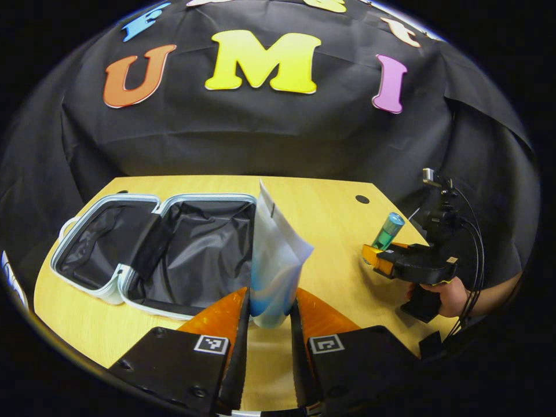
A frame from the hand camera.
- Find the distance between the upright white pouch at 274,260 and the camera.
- 3.6 inches
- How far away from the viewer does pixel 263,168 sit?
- 25.4 inches
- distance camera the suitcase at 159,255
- 11.4 inches
